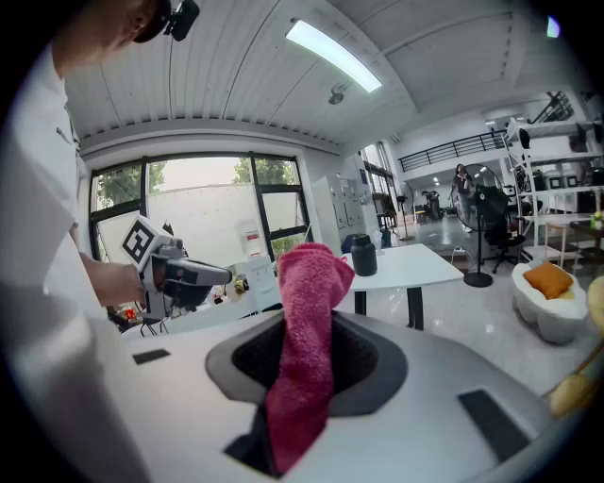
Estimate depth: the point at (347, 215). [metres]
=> 2.467 m
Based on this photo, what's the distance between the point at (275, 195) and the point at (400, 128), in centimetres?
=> 278.0 cm
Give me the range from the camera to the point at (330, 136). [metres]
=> 2.684 m
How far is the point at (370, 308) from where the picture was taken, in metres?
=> 1.553 m
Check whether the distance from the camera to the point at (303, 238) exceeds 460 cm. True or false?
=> False
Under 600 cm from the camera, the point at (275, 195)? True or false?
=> True
